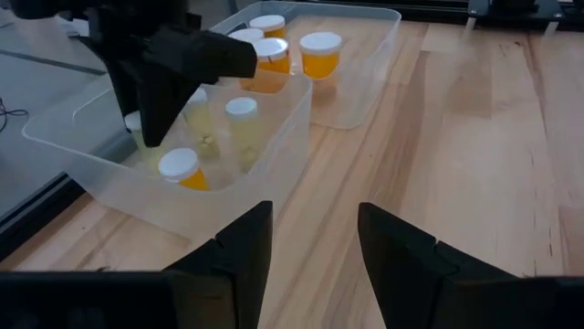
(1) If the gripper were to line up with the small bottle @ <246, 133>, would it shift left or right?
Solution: left
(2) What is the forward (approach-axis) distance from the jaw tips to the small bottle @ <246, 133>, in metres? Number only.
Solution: 0.150
